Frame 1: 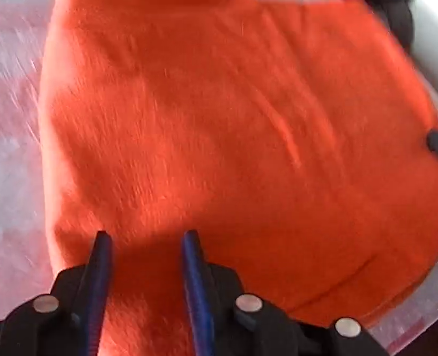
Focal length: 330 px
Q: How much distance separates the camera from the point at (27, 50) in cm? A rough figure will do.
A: About 19 centimetres.
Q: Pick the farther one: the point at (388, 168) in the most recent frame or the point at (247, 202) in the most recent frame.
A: The point at (388, 168) in the most recent frame.
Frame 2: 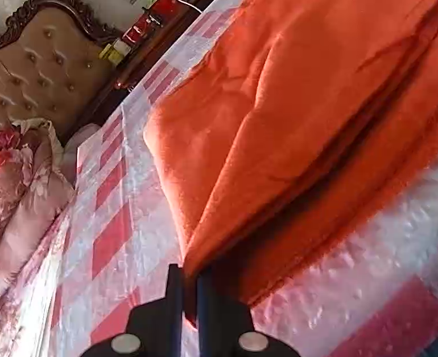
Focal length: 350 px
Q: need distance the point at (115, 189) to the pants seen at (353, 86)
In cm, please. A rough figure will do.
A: About 27 centimetres.
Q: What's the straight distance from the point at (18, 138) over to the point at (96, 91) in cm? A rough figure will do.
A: About 44 centimetres.
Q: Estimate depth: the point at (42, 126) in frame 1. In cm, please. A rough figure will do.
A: About 14 centimetres.
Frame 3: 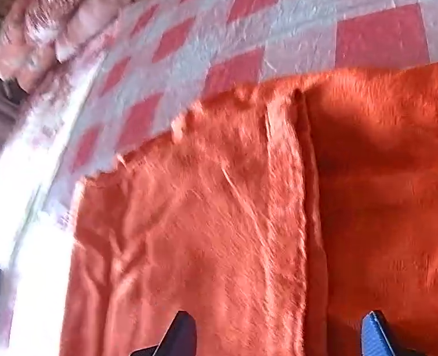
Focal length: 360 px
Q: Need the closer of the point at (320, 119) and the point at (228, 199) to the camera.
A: The point at (320, 119).
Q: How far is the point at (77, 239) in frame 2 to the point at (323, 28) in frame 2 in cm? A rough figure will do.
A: About 30 centimetres.
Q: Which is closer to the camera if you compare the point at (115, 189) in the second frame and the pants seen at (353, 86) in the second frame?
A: The pants seen at (353, 86) in the second frame.
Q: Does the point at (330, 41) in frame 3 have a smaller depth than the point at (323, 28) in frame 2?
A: No.
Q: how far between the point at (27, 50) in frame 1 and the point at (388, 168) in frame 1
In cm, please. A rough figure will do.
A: About 24 centimetres.
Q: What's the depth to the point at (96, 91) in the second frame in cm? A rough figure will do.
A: About 147 centimetres.
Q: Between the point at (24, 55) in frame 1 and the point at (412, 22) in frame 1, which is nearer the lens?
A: The point at (24, 55) in frame 1.
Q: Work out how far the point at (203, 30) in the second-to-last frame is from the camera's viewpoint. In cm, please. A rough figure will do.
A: About 46 centimetres.
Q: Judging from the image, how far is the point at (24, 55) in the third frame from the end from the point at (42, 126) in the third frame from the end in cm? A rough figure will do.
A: About 9 centimetres.
